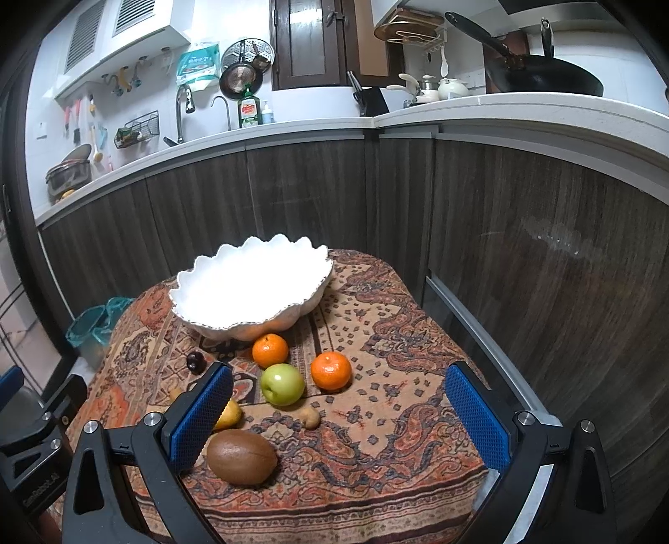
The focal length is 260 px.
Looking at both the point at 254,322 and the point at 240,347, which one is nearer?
the point at 254,322

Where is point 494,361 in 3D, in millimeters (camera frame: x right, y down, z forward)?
(271, 127, 377)

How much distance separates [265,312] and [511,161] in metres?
0.44

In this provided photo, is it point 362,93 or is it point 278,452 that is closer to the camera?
point 278,452

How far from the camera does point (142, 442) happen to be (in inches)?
1.92

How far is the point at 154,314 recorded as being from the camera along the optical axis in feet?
1.36

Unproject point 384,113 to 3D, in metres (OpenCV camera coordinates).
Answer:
(0.234, -0.888, 1.079)

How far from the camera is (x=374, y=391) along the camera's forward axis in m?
0.27

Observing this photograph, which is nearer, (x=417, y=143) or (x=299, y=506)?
(x=299, y=506)

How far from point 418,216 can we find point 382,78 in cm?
117.5

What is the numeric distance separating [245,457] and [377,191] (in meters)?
0.88

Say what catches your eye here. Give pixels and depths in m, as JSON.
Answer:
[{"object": "brown oval fruit", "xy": [241, 456], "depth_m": 0.171}, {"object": "white scalloped bowl", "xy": [251, 289], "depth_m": 0.468}, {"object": "green apple", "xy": [282, 384], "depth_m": 0.248}]

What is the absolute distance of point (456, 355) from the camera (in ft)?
1.01

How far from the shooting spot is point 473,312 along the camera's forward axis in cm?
43.7

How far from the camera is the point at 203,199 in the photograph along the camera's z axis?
771 millimetres

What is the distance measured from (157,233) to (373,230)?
833 mm

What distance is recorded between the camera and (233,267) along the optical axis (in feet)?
1.65

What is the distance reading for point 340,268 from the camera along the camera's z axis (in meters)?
0.53
